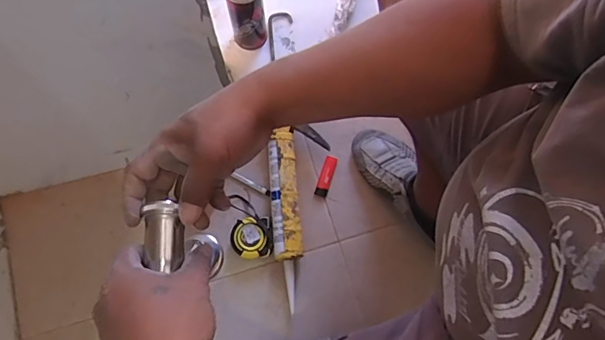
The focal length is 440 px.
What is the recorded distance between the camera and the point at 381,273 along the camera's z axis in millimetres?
846

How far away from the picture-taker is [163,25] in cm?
47.6

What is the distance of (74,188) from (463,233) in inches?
28.88

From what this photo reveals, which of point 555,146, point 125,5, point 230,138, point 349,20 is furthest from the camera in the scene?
point 349,20

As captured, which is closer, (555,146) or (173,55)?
(555,146)

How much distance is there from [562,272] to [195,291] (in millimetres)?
255

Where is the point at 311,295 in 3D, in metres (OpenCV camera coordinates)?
(0.016, 0.230, 0.816)

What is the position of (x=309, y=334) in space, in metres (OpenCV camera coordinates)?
(0.013, 0.294, 0.798)

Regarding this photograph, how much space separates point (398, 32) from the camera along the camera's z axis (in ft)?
1.19

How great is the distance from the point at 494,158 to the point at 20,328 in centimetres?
82.7

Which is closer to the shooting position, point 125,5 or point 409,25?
point 409,25

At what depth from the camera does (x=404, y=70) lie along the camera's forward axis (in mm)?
371

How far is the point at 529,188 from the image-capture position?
321 mm

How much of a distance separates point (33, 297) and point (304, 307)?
0.48 m

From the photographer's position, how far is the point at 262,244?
793 mm

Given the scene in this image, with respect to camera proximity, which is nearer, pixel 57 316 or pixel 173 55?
pixel 173 55

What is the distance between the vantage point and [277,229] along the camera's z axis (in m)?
0.80

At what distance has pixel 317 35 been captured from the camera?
3.013ft

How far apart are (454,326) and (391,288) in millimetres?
478

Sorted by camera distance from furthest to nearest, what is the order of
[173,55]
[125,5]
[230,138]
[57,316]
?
[57,316]
[173,55]
[125,5]
[230,138]

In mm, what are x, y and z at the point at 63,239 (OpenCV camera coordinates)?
(-444, 130, 815)

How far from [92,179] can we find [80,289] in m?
0.20

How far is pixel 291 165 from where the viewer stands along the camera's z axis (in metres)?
0.82
